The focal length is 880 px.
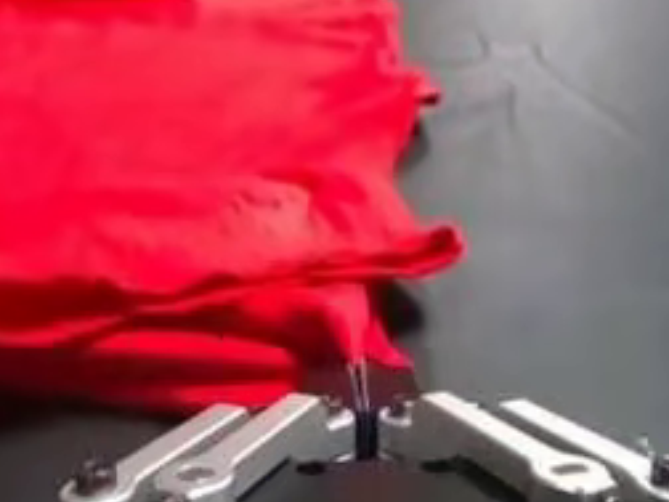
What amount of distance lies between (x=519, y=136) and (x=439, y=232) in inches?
4.36

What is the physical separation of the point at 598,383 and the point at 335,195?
109 millimetres

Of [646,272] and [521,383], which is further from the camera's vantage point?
[646,272]

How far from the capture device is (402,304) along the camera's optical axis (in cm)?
28.7

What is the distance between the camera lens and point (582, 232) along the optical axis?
322 mm

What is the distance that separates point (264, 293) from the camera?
26.4 centimetres

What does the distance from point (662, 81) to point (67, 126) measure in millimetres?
282

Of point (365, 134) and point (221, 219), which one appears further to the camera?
point (365, 134)

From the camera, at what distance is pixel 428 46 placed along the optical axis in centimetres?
45.5

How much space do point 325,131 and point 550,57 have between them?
152 millimetres

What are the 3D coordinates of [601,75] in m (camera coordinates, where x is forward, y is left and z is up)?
(0.430, -0.132, 0.087)

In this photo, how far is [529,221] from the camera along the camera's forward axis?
32.6cm

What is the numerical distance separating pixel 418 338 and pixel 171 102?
174 mm

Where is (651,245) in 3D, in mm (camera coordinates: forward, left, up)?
(316, -113, 2)

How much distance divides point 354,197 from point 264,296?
6.0 cm

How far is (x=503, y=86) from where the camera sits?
1.371ft

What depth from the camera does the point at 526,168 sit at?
1.175 feet

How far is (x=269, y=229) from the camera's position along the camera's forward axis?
28.2 cm

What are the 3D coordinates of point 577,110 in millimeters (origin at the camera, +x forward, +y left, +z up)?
(401, -112, 65)

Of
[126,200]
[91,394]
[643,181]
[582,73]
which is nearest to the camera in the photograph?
[91,394]

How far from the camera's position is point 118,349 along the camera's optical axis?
0.244 metres

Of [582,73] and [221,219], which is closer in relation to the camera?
[221,219]

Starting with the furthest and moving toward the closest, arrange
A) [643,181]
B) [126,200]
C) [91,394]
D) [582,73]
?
[582,73] > [643,181] > [126,200] > [91,394]
